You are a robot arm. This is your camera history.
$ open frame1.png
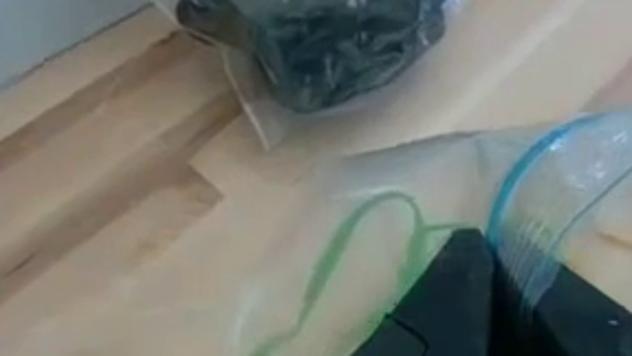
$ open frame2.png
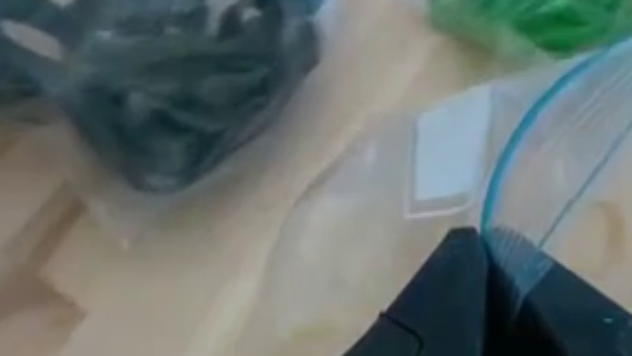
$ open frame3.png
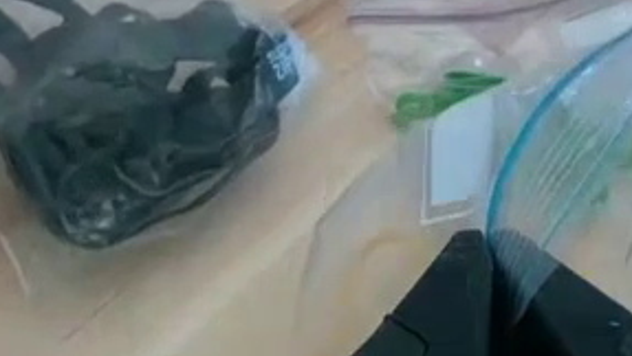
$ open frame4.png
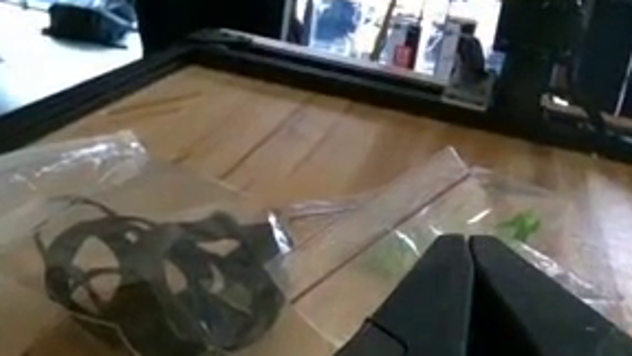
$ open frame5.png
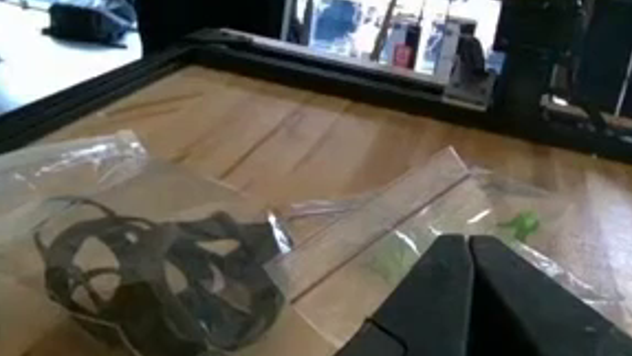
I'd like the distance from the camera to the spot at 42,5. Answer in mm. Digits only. 4021
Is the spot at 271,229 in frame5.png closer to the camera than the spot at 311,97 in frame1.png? No.
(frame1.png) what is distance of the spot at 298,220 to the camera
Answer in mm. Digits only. 295
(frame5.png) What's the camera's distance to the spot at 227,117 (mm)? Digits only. 651
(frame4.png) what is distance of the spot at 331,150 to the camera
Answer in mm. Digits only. 613
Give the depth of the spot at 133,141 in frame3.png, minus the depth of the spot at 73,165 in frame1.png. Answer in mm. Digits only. -75
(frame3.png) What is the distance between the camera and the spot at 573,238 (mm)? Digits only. 291
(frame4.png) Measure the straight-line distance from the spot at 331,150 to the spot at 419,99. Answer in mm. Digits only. 175
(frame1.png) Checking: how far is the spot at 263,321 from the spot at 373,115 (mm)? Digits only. 106
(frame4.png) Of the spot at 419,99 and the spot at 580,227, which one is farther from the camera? spot at 419,99
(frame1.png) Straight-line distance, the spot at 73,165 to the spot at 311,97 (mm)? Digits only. 104
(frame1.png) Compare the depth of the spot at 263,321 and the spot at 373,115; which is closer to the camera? spot at 263,321
